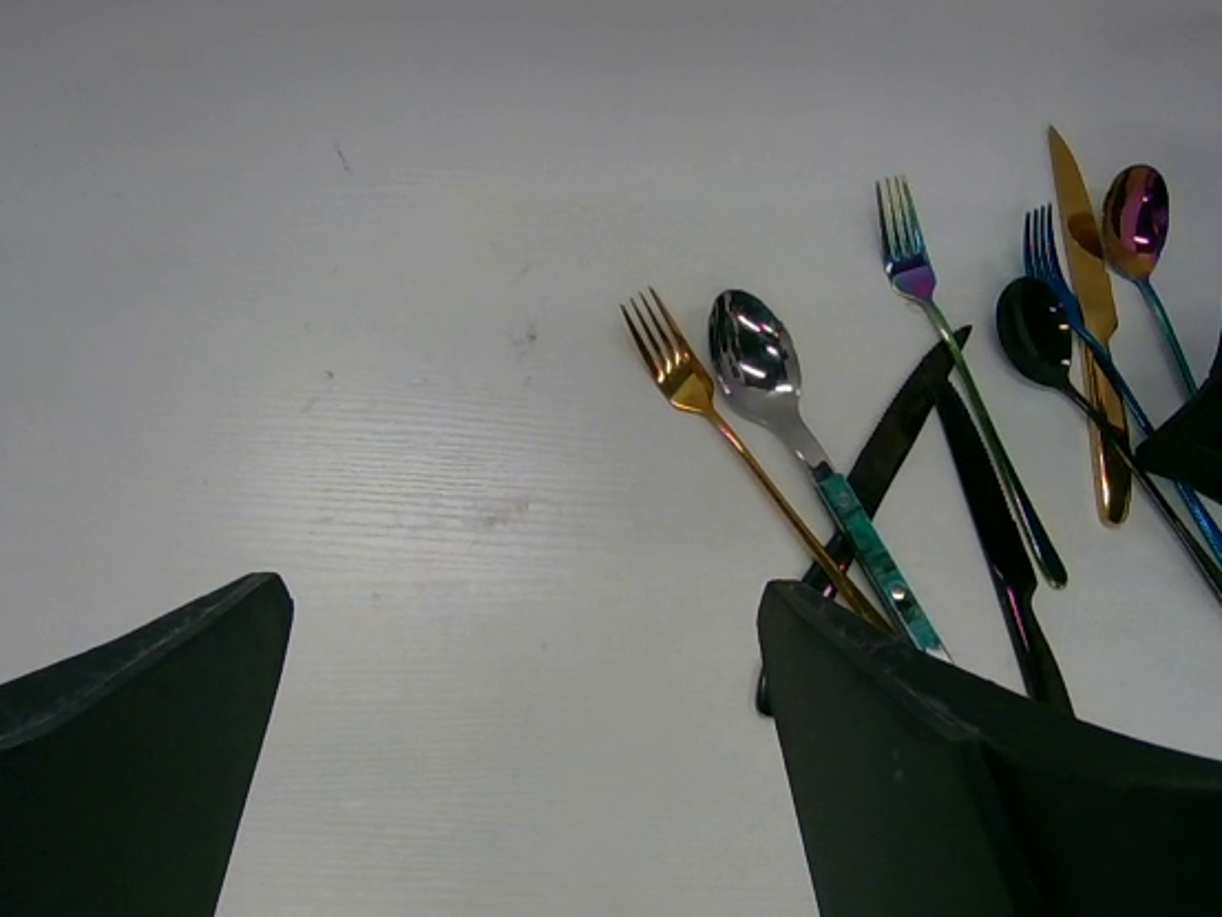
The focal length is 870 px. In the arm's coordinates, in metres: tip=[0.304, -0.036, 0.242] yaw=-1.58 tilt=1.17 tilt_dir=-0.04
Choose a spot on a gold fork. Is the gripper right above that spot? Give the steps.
Gold fork: pixel (679, 372)
Where the gripper would land: (501, 689)
Gap right in the picture ≈ 0.079 m
Gap up in the picture ≈ 0.144 m
Picture right, in the arm's axes = (cos(yaw), sin(yaw)) = (cos(-1.58), sin(-1.58)) = (-0.009, -1.000)
Picture up, in the arm's axes = (-sin(yaw), cos(yaw)) = (1.000, -0.009)
Move = gap right × picture right + gap up × picture up = 0.079 × (-0.009, -1.000) + 0.144 × (1.000, -0.009) = (0.143, -0.080) m
Target = tip + move = (0.304, -0.036) + (0.143, -0.080) = (0.447, -0.116) m
Distance to move = √(0.143² + (-0.080)²) = 0.164 m
Lined up (within 0.02 m)? 0.164 ≥ 0.02, so no
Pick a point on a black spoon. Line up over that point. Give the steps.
Black spoon: pixel (1033, 328)
Where the gripper would land: (501, 689)
Gap right in the picture ≈ 0.245 m
Gap up in the picture ≈ 0.165 m
Picture right, in the arm's axes = (cos(yaw), sin(yaw)) = (cos(-1.58), sin(-1.58)) = (-0.009, -1.000)
Picture up, in the arm's axes = (-sin(yaw), cos(yaw)) = (1.000, -0.009)
Move = gap right × picture right + gap up × picture up = 0.245 × (-0.009, -1.000) + 0.165 × (1.000, -0.009) = (0.163, -0.246) m
Target = tip + move = (0.304, -0.036) + (0.163, -0.246) = (0.467, -0.282) m
Distance to move = √(0.163² + (-0.246)²) = 0.295 m
Lined up already (within 0.02 m)? 0.295 ≥ 0.02, so no
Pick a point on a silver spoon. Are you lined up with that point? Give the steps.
Silver spoon: pixel (752, 350)
Where the gripper would land: (501, 689)
Gap right in the picture ≈ 0.109 m
Gap up in the picture ≈ 0.148 m
Picture right, in the arm's axes = (cos(yaw), sin(yaw)) = (cos(-1.58), sin(-1.58)) = (-0.009, -1.000)
Picture up, in the arm's axes = (-sin(yaw), cos(yaw)) = (1.000, -0.009)
Move = gap right × picture right + gap up × picture up = 0.109 × (-0.009, -1.000) + 0.148 × (1.000, -0.009) = (0.147, -0.110) m
Target = tip + move = (0.304, -0.036) + (0.147, -0.110) = (0.451, -0.146) m
Distance to move = √(0.147² + (-0.110)²) = 0.184 m
Lined up (within 0.02 m)? 0.184 ≥ 0.02, so no
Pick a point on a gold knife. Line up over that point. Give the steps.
Gold knife: pixel (1077, 213)
Where the gripper would land: (501, 689)
Gap right in the picture ≈ 0.290 m
Gap up in the picture ≈ 0.240 m
Picture right, in the arm's axes = (cos(yaw), sin(yaw)) = (cos(-1.58), sin(-1.58)) = (-0.009, -1.000)
Picture up, in the arm's axes = (-sin(yaw), cos(yaw)) = (1.000, -0.009)
Move = gap right × picture right + gap up × picture up = 0.290 × (-0.009, -1.000) + 0.240 × (1.000, -0.009) = (0.237, -0.292) m
Target = tip + move = (0.304, -0.036) + (0.237, -0.292) = (0.541, -0.328) m
Distance to move = √(0.237² + (-0.292)²) = 0.376 m
Lined up already (within 0.02 m)? 0.376 ≥ 0.02, so no
